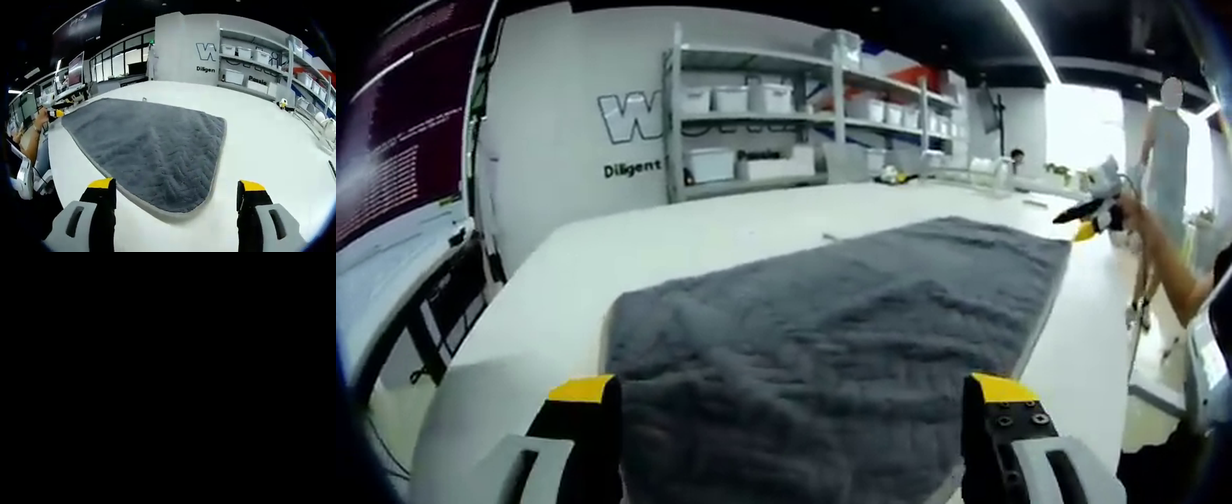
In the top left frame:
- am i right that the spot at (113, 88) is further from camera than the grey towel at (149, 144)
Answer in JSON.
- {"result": true}
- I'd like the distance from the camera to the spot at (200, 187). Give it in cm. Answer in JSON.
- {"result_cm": 14.3}
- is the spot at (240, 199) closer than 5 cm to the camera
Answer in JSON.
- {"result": false}
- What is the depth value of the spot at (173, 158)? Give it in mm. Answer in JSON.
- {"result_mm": 193}
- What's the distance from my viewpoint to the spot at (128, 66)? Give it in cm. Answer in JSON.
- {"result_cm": 359.8}
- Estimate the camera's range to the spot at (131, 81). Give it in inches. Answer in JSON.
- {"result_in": 92.8}
